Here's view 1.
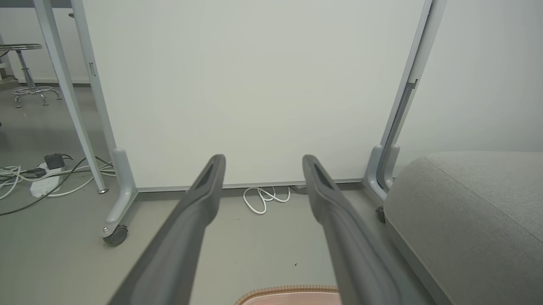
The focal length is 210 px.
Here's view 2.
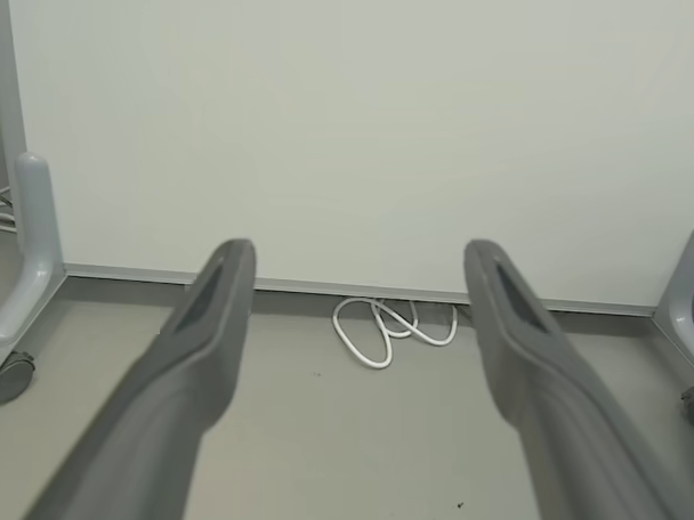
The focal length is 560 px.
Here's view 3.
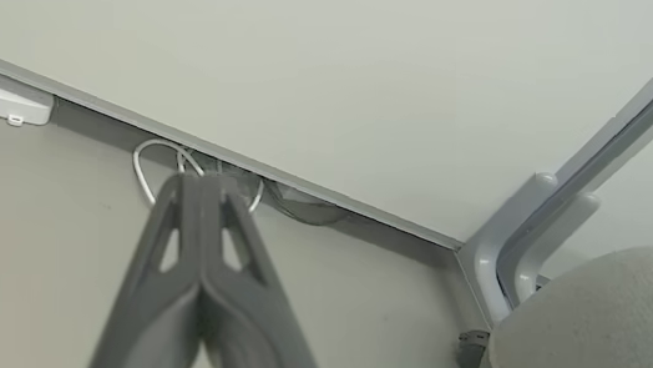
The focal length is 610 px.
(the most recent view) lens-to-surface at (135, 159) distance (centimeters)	83
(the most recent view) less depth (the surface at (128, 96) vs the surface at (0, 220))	surface at (0, 220)
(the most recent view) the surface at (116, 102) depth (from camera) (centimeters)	77
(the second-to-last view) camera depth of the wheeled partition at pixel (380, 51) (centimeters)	65
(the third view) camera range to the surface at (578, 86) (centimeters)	83
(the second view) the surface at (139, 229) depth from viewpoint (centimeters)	78
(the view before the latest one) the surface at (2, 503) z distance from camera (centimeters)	59
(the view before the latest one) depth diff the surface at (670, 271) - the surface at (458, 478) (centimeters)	17
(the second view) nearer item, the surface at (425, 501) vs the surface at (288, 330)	surface at (425, 501)
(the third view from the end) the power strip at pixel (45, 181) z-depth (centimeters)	82
